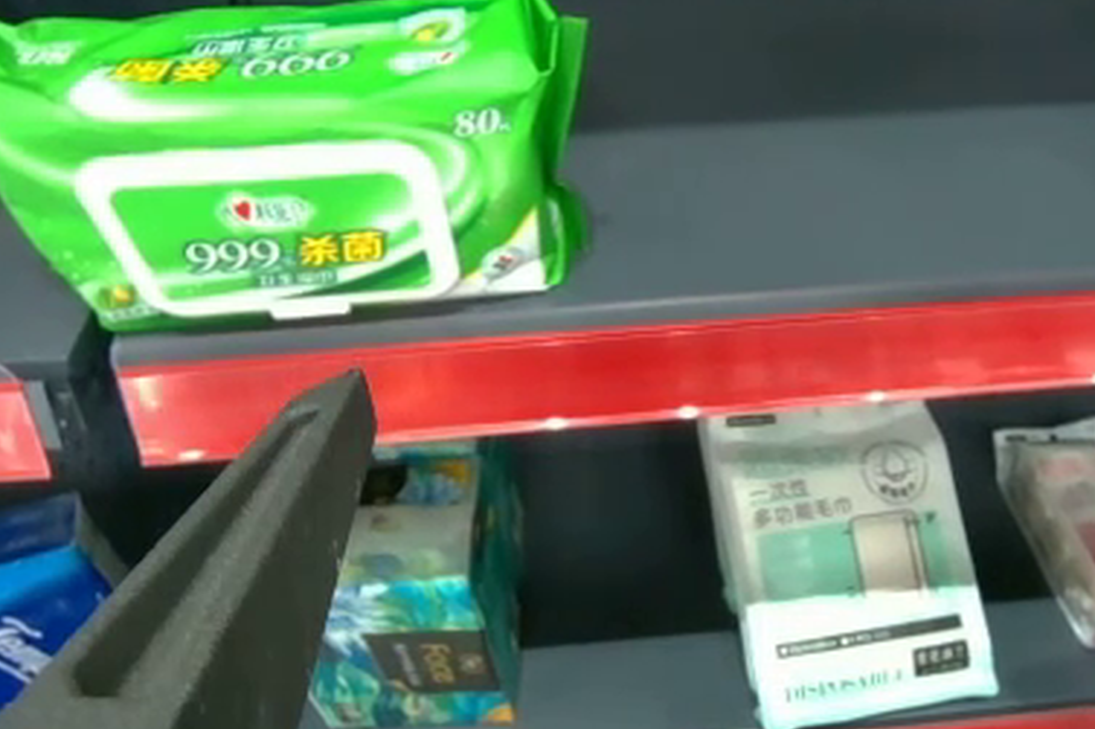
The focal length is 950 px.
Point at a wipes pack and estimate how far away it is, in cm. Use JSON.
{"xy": [257, 152], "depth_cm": 30.6}
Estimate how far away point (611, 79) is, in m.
0.497
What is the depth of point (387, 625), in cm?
59.2
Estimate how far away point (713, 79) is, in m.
0.495
